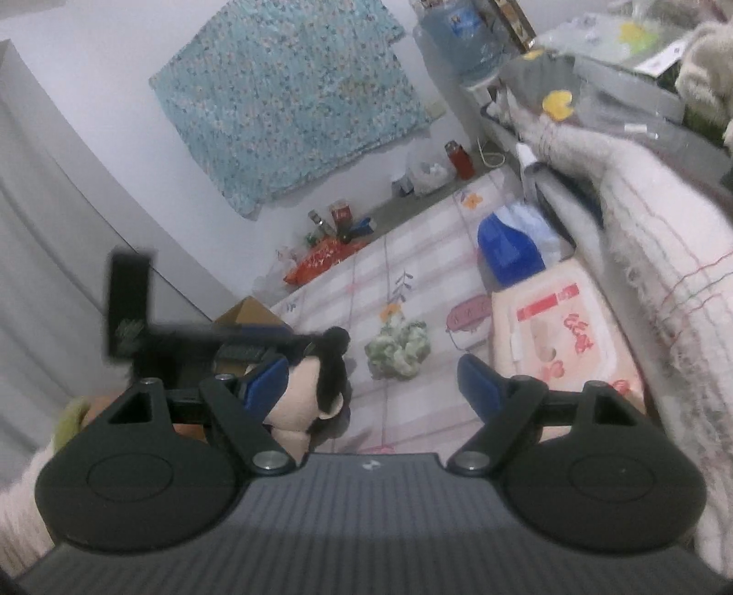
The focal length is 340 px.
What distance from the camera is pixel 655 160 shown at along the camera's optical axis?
7.16 inches

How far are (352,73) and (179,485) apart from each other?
74.80 inches

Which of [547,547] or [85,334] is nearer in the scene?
[547,547]

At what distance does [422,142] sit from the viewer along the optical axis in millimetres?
1783

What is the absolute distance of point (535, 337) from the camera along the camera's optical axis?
24.1 centimetres

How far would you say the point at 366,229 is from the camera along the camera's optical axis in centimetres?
186.6

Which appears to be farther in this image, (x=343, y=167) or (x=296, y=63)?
(x=343, y=167)

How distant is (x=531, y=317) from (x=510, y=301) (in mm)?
31

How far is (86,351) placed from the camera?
1329 mm

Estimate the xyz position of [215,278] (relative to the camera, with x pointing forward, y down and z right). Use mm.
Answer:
(1669, -3, -835)

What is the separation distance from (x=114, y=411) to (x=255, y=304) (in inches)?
23.28

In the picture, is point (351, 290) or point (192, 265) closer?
point (351, 290)

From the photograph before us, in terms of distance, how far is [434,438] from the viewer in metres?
0.293

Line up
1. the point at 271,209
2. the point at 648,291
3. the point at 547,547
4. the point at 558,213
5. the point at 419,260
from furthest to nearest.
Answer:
the point at 271,209 → the point at 419,260 → the point at 558,213 → the point at 648,291 → the point at 547,547

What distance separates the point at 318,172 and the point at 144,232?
105.3cm

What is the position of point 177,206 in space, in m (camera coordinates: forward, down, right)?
(1.650, -0.402, -1.094)

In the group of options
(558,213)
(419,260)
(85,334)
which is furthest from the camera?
(85,334)

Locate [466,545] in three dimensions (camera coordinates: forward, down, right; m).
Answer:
(0.037, 0.039, 0.013)

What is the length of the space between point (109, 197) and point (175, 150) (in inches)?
22.38

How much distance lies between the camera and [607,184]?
20.3 cm

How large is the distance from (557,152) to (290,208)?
77.20 inches

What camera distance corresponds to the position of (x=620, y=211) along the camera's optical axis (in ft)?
0.613

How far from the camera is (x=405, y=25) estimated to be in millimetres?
1405
